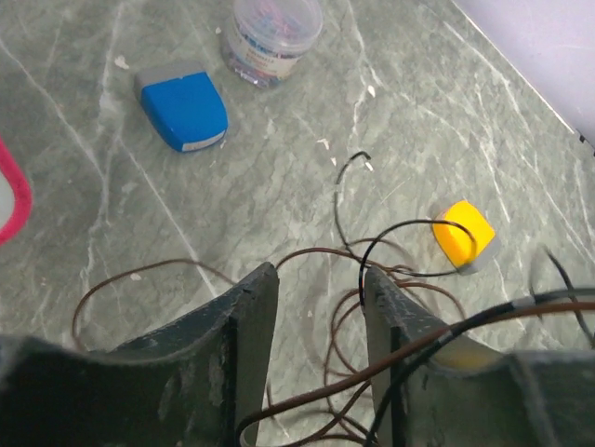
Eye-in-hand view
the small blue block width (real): 45 mm.
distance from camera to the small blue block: 247 mm.
